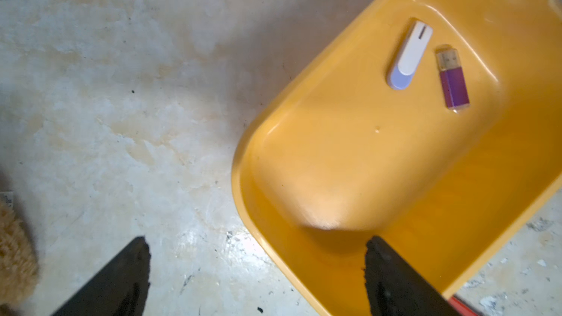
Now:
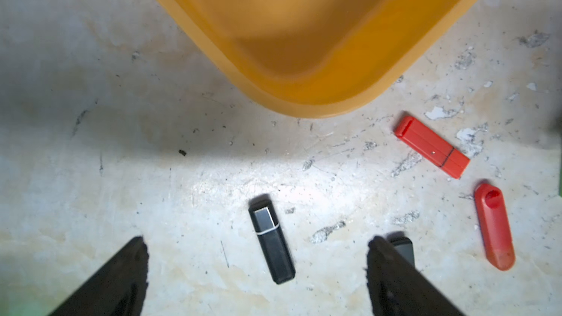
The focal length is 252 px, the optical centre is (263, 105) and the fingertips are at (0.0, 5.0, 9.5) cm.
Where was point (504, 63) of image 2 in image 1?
[515, 243]
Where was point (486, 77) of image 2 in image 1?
[502, 254]
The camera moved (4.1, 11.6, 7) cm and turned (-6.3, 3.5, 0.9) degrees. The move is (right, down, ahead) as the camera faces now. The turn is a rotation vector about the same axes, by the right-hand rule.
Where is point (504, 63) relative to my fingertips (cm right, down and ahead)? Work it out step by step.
In image 1: (515, 243)
Lens distortion: small, but non-square pixels can throw off triangulation
Depth ≈ 18.3 cm
Right of the camera ≈ 17.5 cm
Down from the camera ≈ -2.9 cm
Offset = (right, down, depth) - fingertips = (17.5, -2.9, 18.3) - (0.0, 5.0, 9.5) = (17.5, -7.9, 8.8) cm
Would closing now pinch that exact spot? no
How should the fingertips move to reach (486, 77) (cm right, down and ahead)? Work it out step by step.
In image 1: (502, 254)
Lens distortion: small, but non-square pixels can throw off triangulation
Depth ≈ 18.4 cm
Right of the camera = (x - centre x) × depth / focal length = (486 - 263) × 18.4 / 252 = 16.3 cm
Down from the camera = (y - centre y) × depth / focal length = (77 - 105) × 18.4 / 252 = -2.0 cm
Offset = (right, down, depth) - fingertips = (16.3, -2.0, 18.4) - (0.0, 5.0, 9.5) = (16.3, -7.0, 8.9) cm
Would closing now pinch that exact spot? no
